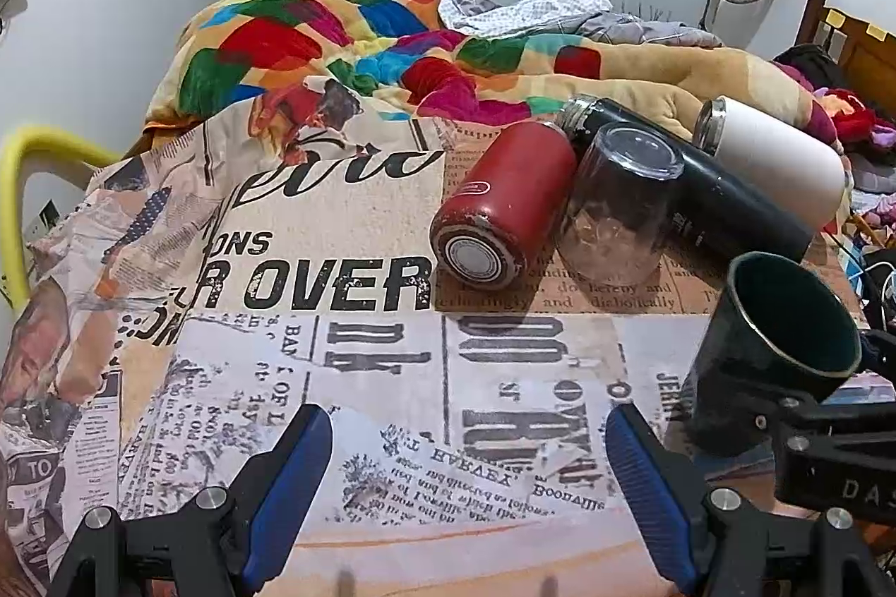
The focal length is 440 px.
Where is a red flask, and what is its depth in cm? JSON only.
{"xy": [504, 204], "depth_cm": 22.0}
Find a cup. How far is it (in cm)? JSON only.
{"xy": [776, 352], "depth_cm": 12.7}
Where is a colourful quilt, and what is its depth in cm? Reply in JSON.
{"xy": [356, 49], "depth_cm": 73.3}
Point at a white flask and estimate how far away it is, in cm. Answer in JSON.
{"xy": [772, 158], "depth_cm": 27.0}
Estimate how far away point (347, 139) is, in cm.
46.0
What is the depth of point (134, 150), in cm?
57.0
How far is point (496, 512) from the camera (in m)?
0.18
